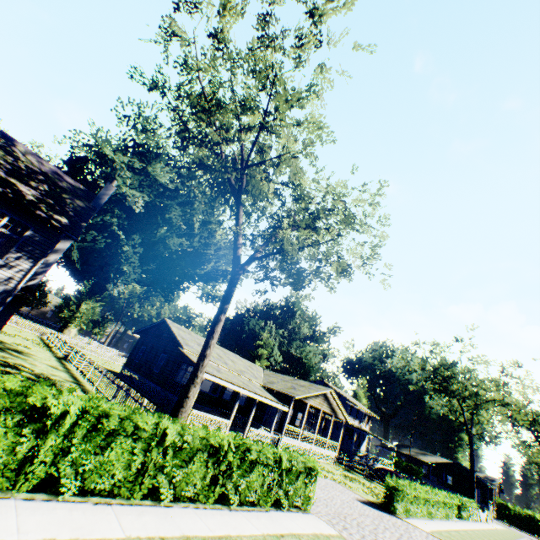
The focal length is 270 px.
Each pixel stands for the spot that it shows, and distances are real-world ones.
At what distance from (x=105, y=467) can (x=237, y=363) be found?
79.5ft

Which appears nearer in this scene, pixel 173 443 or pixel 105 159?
pixel 173 443

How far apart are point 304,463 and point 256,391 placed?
12.2 meters

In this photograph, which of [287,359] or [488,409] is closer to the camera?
[488,409]

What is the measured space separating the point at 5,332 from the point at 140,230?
73.5ft

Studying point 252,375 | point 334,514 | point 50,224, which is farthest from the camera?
point 252,375

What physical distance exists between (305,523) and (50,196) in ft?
63.7

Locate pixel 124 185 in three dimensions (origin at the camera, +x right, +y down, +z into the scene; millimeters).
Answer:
(-20063, -11689, 37219)

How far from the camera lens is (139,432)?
21.5 ft

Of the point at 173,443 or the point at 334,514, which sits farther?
the point at 334,514

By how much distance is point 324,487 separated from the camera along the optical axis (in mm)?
16484

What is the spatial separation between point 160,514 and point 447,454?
101520 mm

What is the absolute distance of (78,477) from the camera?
5676 millimetres

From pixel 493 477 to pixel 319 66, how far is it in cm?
8725

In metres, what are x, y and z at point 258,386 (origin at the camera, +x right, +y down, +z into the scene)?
(-1.14, 11.66, 27.14)

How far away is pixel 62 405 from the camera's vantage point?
5512mm

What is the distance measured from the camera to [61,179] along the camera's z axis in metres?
17.4

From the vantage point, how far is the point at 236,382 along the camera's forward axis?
21.7 m

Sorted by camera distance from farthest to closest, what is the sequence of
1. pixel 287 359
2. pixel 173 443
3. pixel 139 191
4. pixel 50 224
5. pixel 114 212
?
1. pixel 287 359
2. pixel 139 191
3. pixel 114 212
4. pixel 50 224
5. pixel 173 443

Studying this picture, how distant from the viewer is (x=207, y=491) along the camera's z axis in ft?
27.2

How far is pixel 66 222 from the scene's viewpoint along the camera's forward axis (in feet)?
46.9

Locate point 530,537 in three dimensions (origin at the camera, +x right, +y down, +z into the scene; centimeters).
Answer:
(3612, 3718, 3747)

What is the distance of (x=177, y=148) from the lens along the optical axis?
14633 mm
